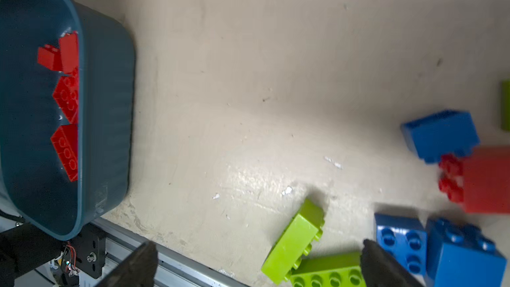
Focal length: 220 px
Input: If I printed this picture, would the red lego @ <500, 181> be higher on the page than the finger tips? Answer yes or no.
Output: Yes.
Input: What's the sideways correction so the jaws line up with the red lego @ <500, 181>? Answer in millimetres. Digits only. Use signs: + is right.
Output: 139
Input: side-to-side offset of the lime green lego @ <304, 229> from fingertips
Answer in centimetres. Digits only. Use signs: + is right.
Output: 3
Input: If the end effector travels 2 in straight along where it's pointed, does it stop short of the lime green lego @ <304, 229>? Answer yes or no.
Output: Yes.
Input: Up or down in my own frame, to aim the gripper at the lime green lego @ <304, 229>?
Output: down
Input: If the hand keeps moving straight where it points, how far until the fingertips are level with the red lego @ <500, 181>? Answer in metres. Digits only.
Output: 0.04
